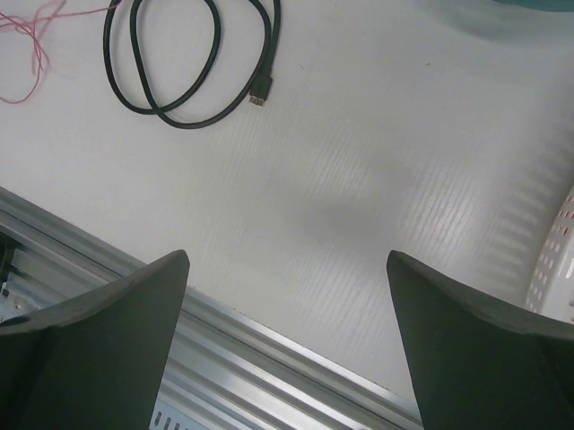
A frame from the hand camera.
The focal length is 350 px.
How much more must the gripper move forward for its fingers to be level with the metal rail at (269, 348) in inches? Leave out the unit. 1.3
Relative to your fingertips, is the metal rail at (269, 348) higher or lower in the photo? lower
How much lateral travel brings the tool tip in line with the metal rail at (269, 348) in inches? left by 0.6
